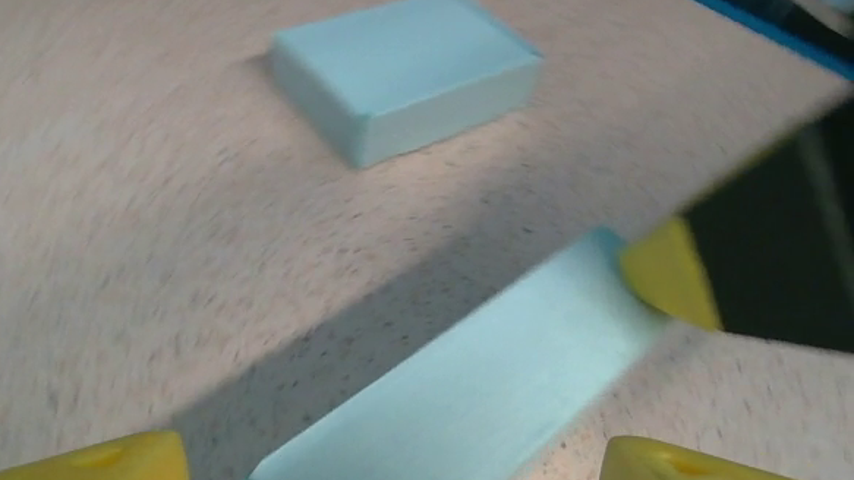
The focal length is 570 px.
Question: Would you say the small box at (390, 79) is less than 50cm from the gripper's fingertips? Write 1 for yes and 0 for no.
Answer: 1

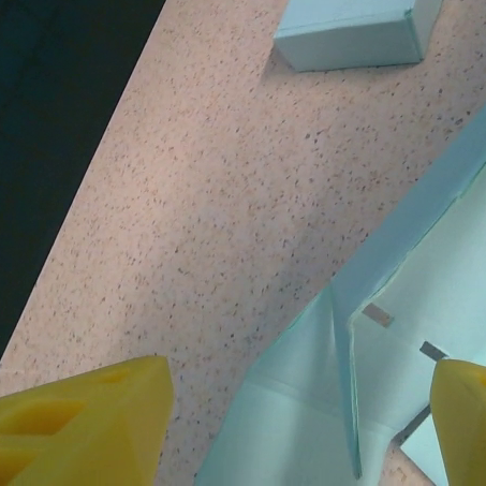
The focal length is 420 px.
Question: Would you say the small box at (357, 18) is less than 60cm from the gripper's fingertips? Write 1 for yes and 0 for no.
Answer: 1

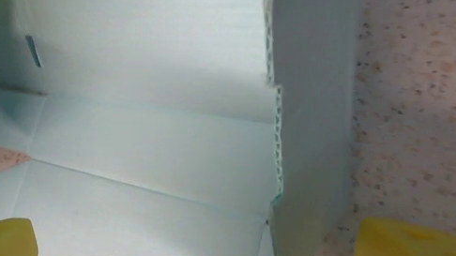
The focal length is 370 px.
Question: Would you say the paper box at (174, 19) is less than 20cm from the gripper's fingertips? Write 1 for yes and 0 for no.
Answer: 1

